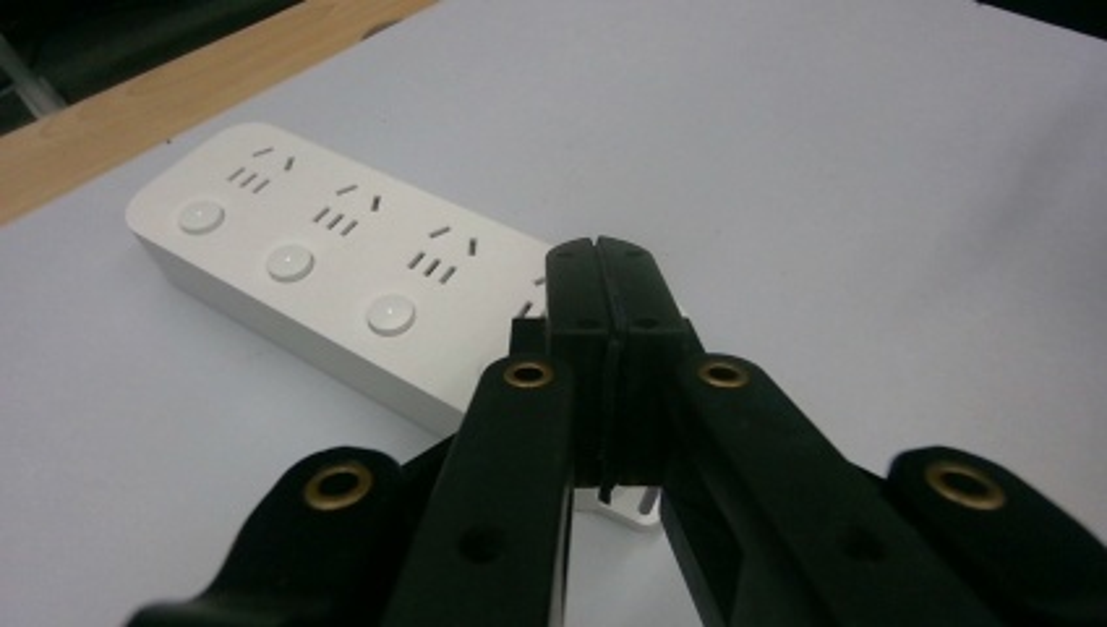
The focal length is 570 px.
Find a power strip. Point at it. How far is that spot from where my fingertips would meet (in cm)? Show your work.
Where the fingertips would meet: at (578, 289), depth ~ 10.8 cm
Power strip: at (366, 273), depth ~ 19.0 cm
Forward = object depth - fingertip depth = 19.0 - 10.8 = 8.2 cm
Right of the fingertips ~ -6.7 cm
Down from the fingertips ~ -0.9 cm
Distance = sqrt(forward**2 + right**2 + down**2) = sqrt(8.2**2 + (-6.7)**2 + (-0.9)**2) = 10.6 cm
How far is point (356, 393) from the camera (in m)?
0.199
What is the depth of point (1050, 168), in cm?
26.4
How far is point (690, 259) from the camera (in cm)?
23.3
